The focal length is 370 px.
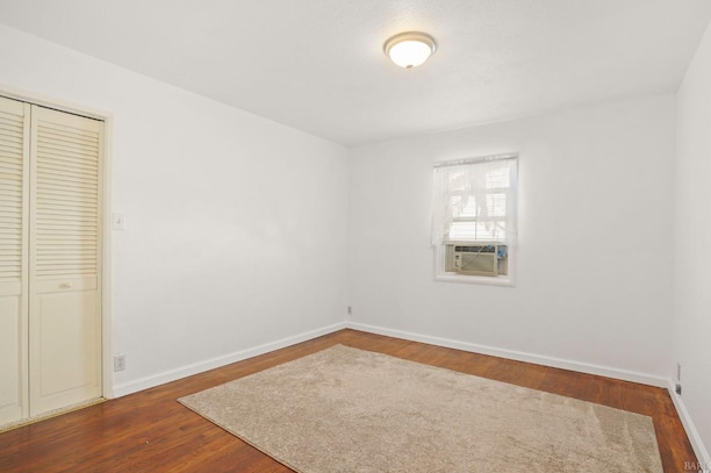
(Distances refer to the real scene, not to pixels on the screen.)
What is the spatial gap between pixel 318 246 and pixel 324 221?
0.37 meters

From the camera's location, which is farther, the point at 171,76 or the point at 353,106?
the point at 353,106

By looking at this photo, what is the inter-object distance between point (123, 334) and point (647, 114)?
493 cm

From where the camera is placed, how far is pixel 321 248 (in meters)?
4.95

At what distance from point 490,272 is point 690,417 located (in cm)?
209

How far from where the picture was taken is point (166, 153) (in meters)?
3.24

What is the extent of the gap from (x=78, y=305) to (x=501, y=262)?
407 cm

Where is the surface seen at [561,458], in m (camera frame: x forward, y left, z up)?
(2.17, -1.21, -1.30)

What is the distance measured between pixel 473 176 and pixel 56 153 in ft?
13.0

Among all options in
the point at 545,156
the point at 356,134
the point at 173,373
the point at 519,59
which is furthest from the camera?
the point at 356,134

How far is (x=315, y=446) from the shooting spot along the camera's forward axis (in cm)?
226

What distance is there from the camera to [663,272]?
330 centimetres

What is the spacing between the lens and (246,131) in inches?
155

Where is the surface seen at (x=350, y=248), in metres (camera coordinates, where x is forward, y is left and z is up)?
(5.38, 0.08, -0.17)

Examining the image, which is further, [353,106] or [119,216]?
[353,106]

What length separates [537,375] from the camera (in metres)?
3.53

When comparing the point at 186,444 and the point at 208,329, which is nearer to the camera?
the point at 186,444

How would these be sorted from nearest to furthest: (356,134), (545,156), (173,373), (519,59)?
(519,59) → (173,373) → (545,156) → (356,134)

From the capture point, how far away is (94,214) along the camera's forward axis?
2.88 metres

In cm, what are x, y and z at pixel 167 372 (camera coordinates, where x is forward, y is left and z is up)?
(324, 167, -120)

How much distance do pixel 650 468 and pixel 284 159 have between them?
4073 millimetres

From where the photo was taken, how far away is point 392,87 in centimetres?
327

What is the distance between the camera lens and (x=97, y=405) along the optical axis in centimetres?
276
